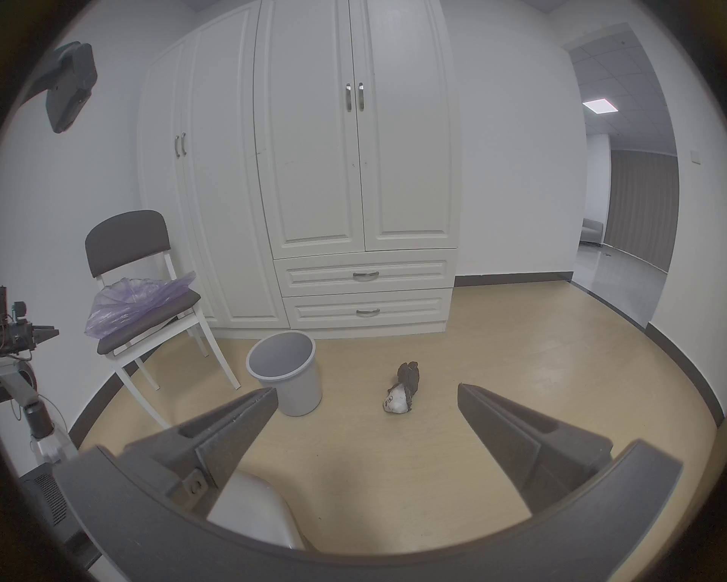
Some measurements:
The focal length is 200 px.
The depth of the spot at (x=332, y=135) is 59.2 cm.
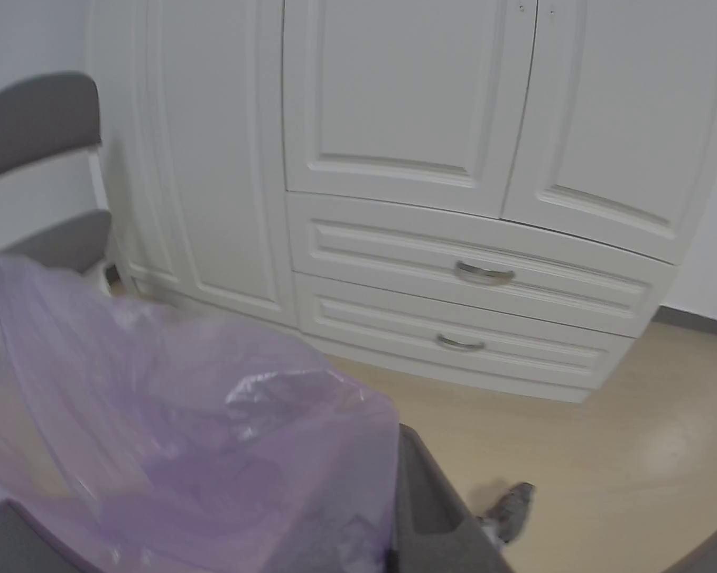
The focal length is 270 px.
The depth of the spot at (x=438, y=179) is 41.9 cm.
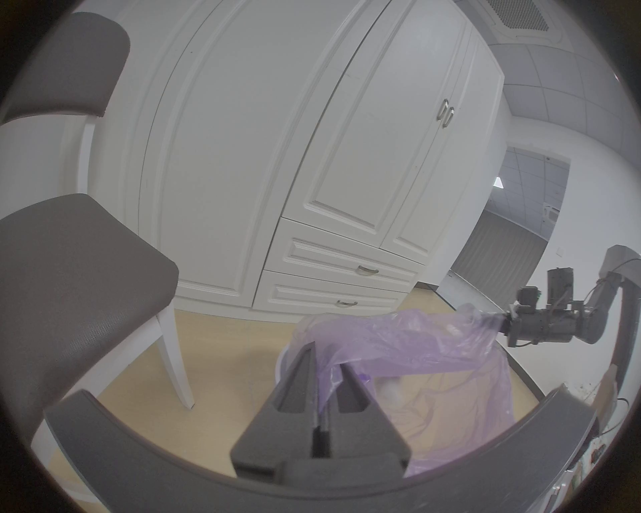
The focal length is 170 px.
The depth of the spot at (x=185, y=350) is 41.6 cm.
